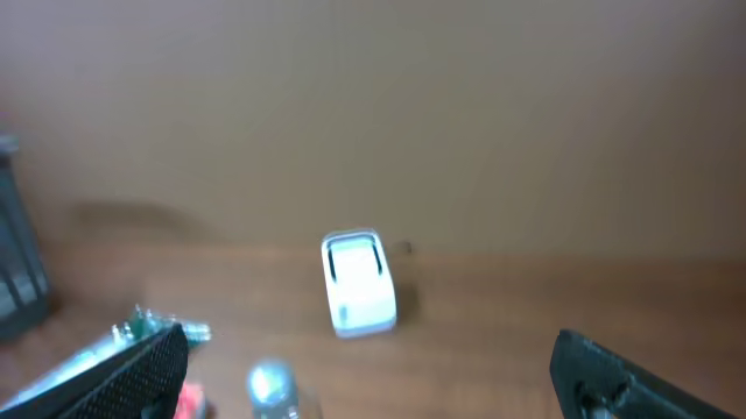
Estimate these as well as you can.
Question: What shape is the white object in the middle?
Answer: Roughly rectangular, with rounded corners

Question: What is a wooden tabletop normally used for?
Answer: Putting things on

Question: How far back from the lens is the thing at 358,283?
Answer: Roughly 51.5cm

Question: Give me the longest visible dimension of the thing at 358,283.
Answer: Roughly 15.3cm

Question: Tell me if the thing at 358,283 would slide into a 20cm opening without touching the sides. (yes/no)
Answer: Yes

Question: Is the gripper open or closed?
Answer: Open

